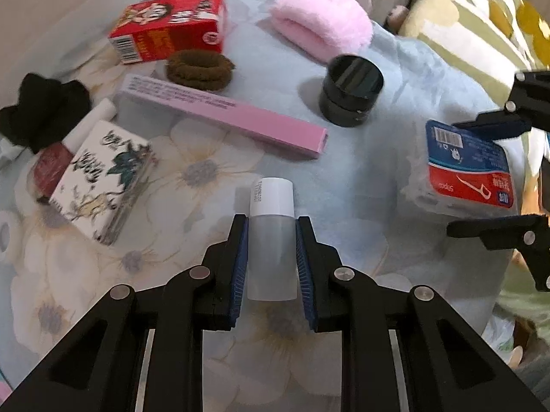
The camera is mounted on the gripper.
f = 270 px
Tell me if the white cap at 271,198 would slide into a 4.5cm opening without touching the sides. yes
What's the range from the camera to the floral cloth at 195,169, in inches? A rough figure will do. Approximately 5in.
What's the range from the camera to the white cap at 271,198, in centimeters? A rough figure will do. 12cm, roughly.
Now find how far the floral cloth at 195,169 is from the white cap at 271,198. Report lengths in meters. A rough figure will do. About 0.05m.
